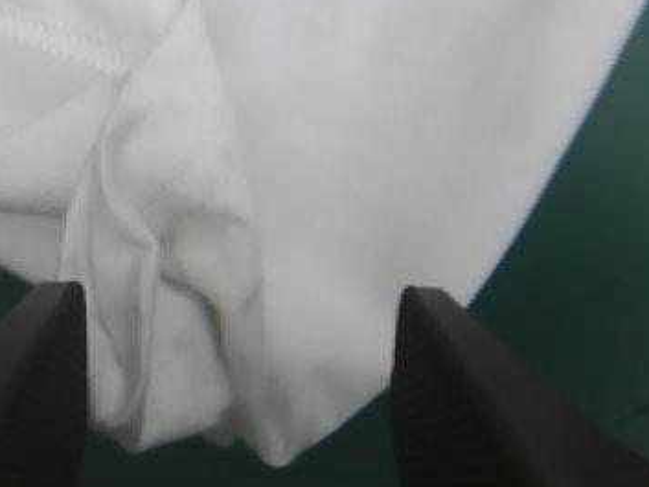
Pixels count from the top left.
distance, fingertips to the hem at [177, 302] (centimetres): 3.9
